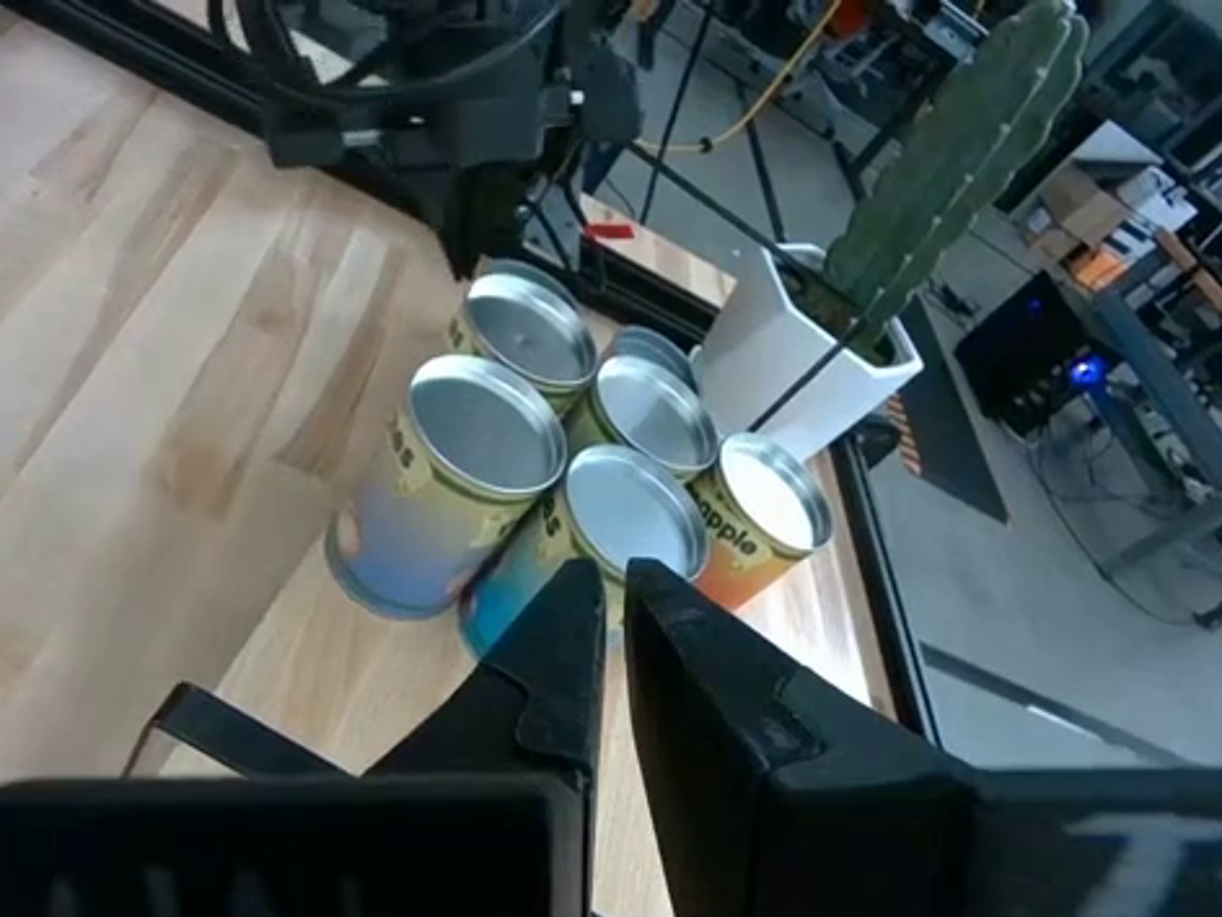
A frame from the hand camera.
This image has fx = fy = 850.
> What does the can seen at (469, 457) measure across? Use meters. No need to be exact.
approximately 0.06 m
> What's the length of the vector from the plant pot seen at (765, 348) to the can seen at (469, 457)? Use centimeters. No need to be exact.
approximately 32 cm
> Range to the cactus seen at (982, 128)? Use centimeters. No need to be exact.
approximately 47 cm
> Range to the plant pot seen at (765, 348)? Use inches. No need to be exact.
approximately 22 in
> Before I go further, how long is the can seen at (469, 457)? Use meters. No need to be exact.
approximately 0.11 m
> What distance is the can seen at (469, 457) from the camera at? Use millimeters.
approximately 306 mm
